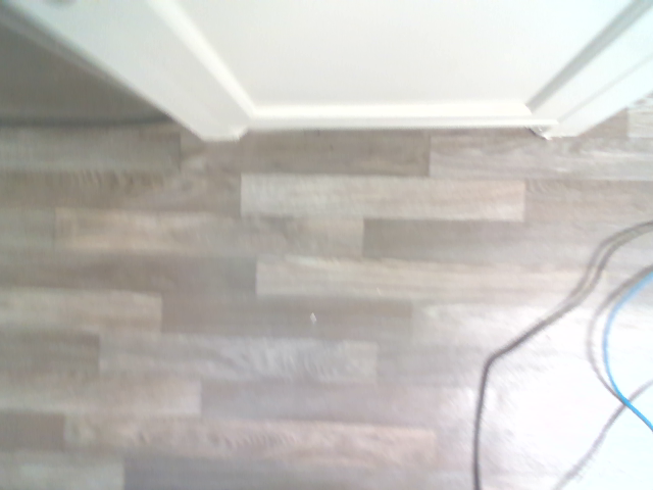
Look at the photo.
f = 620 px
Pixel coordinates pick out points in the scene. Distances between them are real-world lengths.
### How far does pixel column 413, row 227 sit from pixel column 37, row 230?
Looks like 60.5 centimeters.

### Does pixel column 37, row 230 sit beyond the 60 centimeters mark from the camera?
Yep

### Find the distance between pixel column 582, row 274 and pixel column 40, row 339.
I get 86.6 centimeters.

### For this image, is the camera closer to pixel column 413, row 227 or not, when compared with pixel column 269, row 74?
Nope

